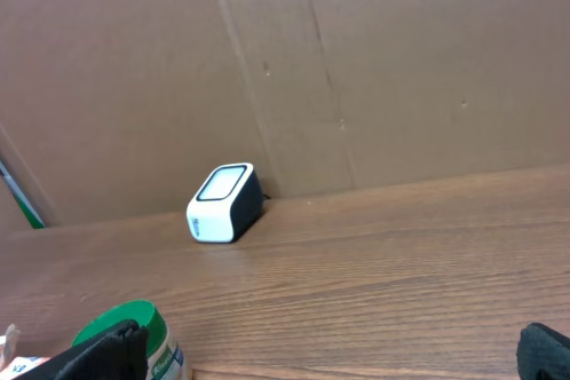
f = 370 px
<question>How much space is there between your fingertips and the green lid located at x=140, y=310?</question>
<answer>Approx. 283 mm</answer>
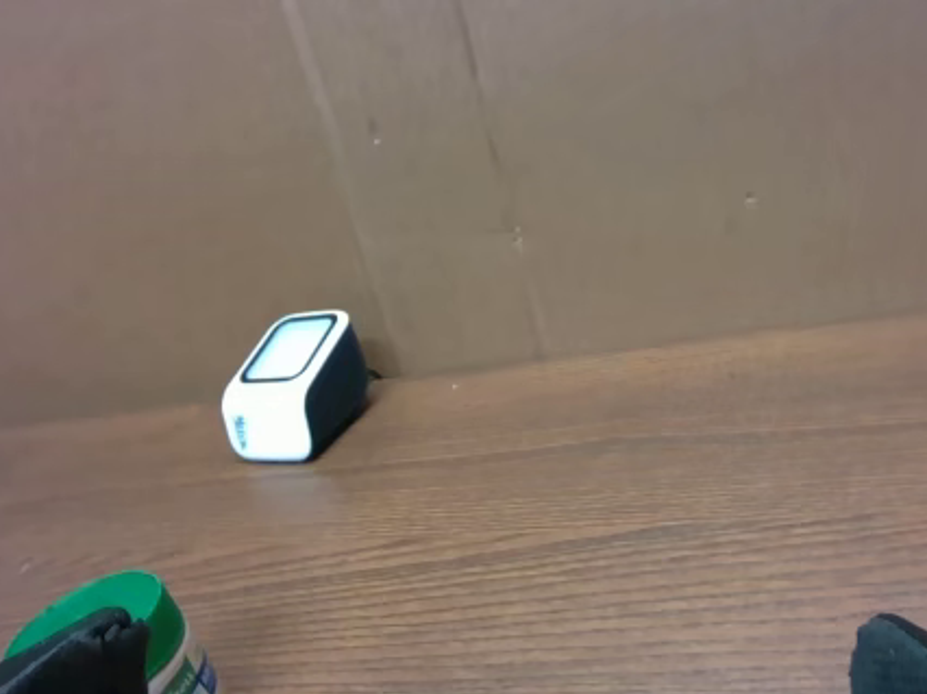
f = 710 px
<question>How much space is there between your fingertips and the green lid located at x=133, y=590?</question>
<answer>Approx. 283 mm</answer>
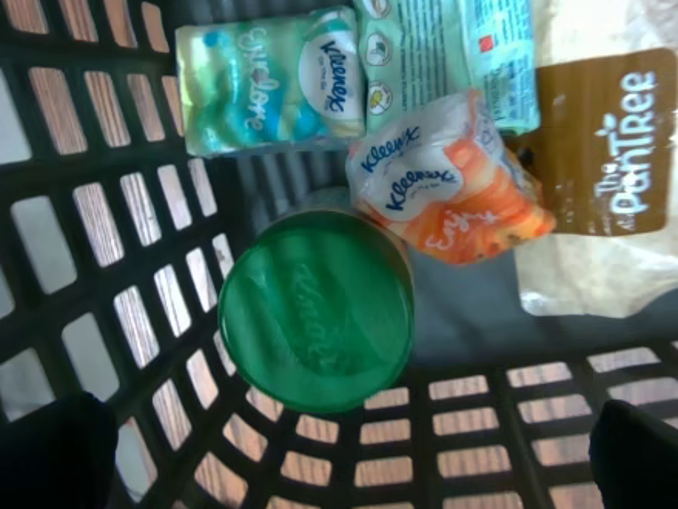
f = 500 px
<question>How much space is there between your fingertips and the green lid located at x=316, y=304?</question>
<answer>Approx. 73 mm</answer>
